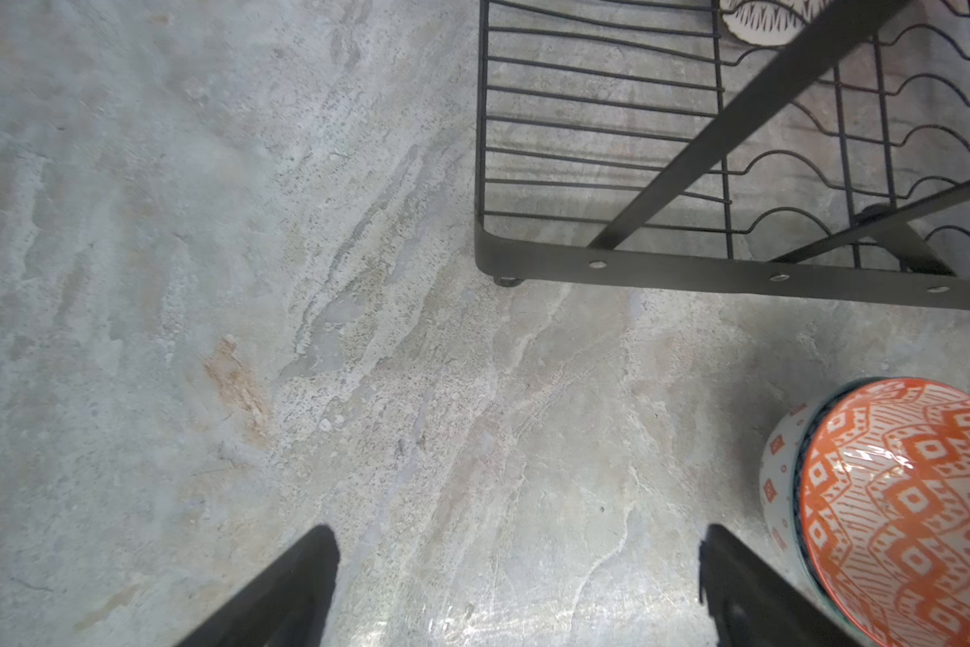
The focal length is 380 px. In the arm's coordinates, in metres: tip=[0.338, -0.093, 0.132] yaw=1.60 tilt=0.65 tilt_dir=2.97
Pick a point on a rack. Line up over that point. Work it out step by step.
Rack: at (827, 166)
Spot straight below the gripper: (489, 460)
Offset right in the image ≈ 0.239 m
Offset up in the image ≈ 0.184 m
Image right, in the arm's axes = (cos(yaw), sin(yaw)) = (cos(1.60), sin(1.60)) = (-0.029, 1.000)
Image up, in the arm's axes = (-sin(yaw), cos(yaw)) = (-1.000, -0.029)
Move = offset right · image right + offset up · image up = 0.239 · (-0.029, 1.000) + 0.184 · (-1.000, -0.029) = (-0.191, 0.234) m
Target = tip + move = (0.338, -0.093) + (-0.191, 0.234) = (0.147, 0.141) m
Length of the move = √((-0.191)² + 0.234²) = 0.302 m
Lined up to begin with (within 0.02 m)? 0.302 ≥ 0.02, so no
